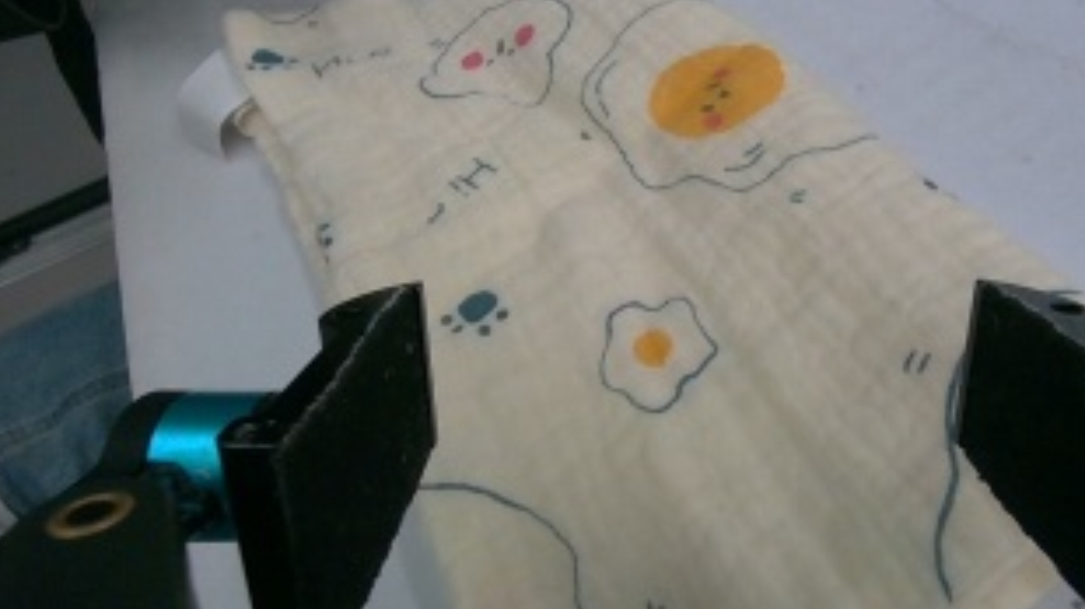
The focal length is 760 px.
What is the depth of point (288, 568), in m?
0.068
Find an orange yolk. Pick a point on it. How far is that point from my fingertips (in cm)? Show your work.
Where the fingertips would meet: at (674, 358), depth ≈ 11.2 cm
Orange yolk: at (715, 89), depth ≈ 20.1 cm
Forward = object depth − fingertip depth = 20.1 − 11.2 = 8.9 cm
Right of the fingertips ≈ 1.8 cm
Down from the fingertips ≈ -6.5 cm
Total distance = √(forward² + right² + down²) = √(8.9² + 1.8² + (-6.5)²) = 11.2 cm
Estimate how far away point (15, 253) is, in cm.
126.7
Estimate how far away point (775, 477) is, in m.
0.155
